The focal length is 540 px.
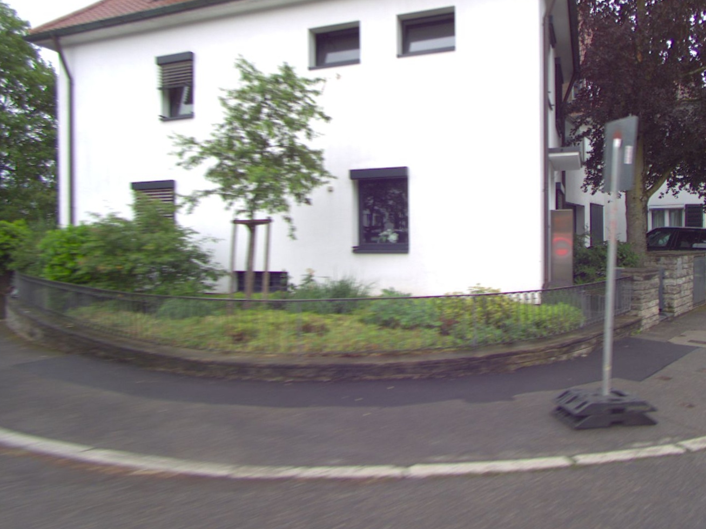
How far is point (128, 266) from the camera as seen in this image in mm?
9962

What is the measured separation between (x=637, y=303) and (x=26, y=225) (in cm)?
1846

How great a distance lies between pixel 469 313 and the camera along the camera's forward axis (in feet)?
24.5

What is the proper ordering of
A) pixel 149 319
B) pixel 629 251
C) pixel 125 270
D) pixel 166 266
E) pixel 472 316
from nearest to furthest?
1. pixel 472 316
2. pixel 149 319
3. pixel 125 270
4. pixel 166 266
5. pixel 629 251

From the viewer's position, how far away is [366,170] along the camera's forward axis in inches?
412

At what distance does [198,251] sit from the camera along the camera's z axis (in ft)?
40.8

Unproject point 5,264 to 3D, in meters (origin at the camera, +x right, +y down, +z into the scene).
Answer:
(-10.15, -0.02, 16.63)

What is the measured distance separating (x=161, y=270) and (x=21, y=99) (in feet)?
52.8

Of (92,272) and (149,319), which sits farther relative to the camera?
(92,272)

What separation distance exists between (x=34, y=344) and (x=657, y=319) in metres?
10.9

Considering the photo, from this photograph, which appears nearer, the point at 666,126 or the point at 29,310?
the point at 29,310

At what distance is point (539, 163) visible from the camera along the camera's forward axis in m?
9.23

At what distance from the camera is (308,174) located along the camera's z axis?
853 centimetres

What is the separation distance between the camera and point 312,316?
7.57 metres

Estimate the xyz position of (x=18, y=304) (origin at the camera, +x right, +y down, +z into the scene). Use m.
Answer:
(-7.06, 0.80, 12.02)

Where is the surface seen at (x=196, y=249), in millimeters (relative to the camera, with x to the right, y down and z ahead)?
(-2960, -297, 10524)

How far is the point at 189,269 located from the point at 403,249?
407cm

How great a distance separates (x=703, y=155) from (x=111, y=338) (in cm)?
1412

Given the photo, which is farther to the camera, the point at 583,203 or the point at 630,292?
the point at 583,203

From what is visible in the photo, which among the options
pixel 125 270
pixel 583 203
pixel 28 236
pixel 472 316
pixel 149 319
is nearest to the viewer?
pixel 472 316

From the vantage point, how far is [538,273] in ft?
30.7

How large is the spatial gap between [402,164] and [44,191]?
1504cm

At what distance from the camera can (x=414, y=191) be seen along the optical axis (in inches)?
404
